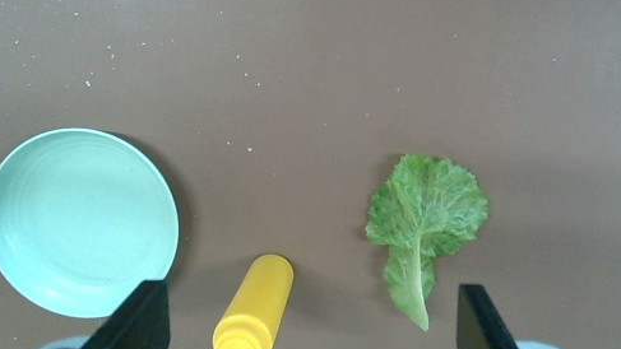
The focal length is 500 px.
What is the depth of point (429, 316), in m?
0.528
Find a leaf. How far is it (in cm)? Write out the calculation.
Position in the image: (430, 208)
Edge pixels: (387, 286), (453, 163)
Size in the image = sqrt((453 - 387)^2 + (286 - 163)^2) = 140 px
Real size ≈ 14.3 cm
Depth = focal length * real size / size in the image = 500 * 14.3 / 140 = 51.1 cm
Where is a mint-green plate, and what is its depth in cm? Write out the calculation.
Position in the image: (82, 224)
Edge pixels: (1, 273), (155, 168)
Size in the image = sqrt((155 - 1)^2 + (273 - 168)^2) = 186 px
Real size ≈ 19.4 cm
Depth = focal length * real size / size in the image = 500 * 19.4 / 186 = 52.2 cm
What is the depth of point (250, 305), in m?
0.402
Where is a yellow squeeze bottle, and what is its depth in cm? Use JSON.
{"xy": [246, 330], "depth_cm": 37.4}
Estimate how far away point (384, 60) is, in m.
0.497
